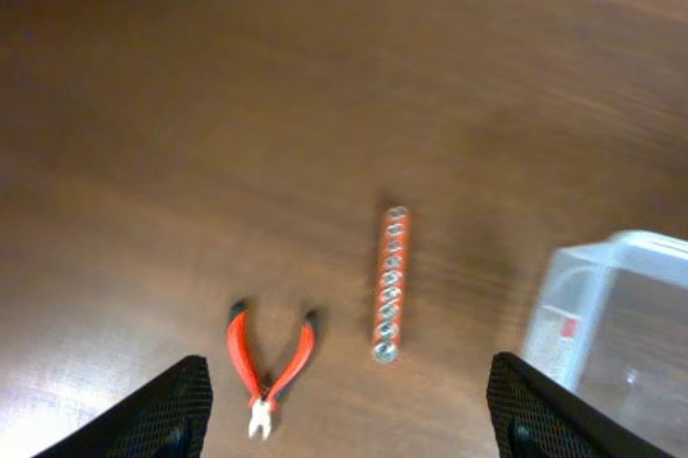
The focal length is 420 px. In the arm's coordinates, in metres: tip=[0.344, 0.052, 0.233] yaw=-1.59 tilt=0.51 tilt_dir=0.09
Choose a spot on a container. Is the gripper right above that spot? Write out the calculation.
Container: pixel (641, 339)
Going straight down, the gripper lands at: (369, 285)
Error right in the image ≈ 0.218 m
Error up in the image ≈ -0.038 m
Image right, in the arm's axes = (cos(yaw), sin(yaw)) = (cos(-1.59), sin(-1.59)) = (-0.019, -1.000)
Image up, in the arm's axes = (-sin(yaw), cos(yaw)) = (1.000, -0.019)
Move = error right × image right + error up × image up = 0.218 × (-0.019, -1.000) + (-0.038) × (1.000, -0.019) = (-0.042, -0.217) m
Target = tip + move = (0.344, 0.052) + (-0.042, -0.217) = (0.302, -0.165) m
Distance to move = √((-0.042)² + (-0.217)²) = 0.221 m
Lined up (within 0.02 m)? 0.221 ≥ 0.02, so no
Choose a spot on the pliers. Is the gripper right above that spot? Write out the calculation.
Pliers: pixel (265, 398)
Going straight down, the gripper lands at: (369, 285)
Error right in the image ≈ -0.081 m
Error up in the image ≈ -0.092 m
Image right, in the arm's axes = (cos(yaw), sin(yaw)) = (cos(-1.59), sin(-1.59)) = (-0.019, -1.000)
Image up, in the arm's axes = (-sin(yaw), cos(yaw)) = (1.000, -0.019)
Move = error right × image right + error up × image up = -0.081 × (-0.019, -1.000) + (-0.092) × (1.000, -0.019) = (-0.090, 0.083) m
Target = tip + move = (0.344, 0.052) + (-0.090, 0.083) = (0.254, 0.135) m
Distance to move = √((-0.090)² + 0.083²) = 0.122 m
Lined up (within 0.02 m)? 0.122 ≥ 0.02, so no
